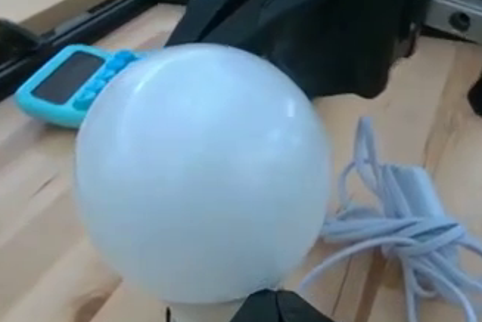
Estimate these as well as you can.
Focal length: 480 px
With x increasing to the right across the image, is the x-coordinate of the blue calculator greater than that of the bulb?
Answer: No
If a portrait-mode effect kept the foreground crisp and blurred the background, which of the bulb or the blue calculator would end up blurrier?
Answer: The blue calculator
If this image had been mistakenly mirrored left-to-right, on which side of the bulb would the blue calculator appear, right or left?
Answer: Right
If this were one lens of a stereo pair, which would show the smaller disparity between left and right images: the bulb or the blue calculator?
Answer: The blue calculator
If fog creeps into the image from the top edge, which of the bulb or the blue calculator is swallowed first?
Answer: The blue calculator
